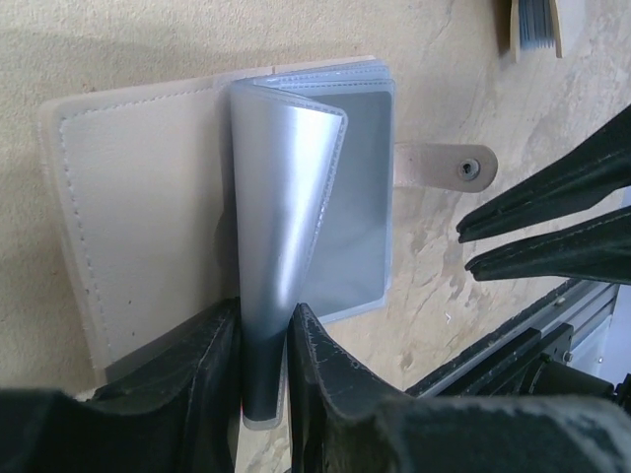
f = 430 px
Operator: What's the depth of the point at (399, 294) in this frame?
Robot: About 0.254 meters
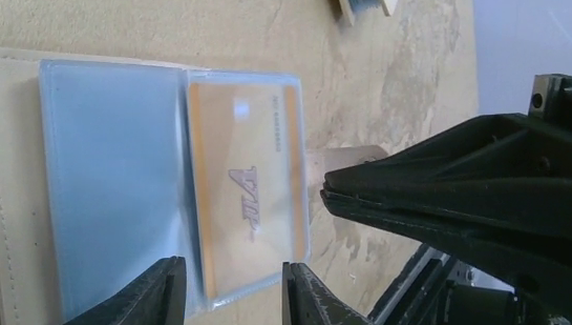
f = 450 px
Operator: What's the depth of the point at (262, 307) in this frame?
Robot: About 0.234 meters
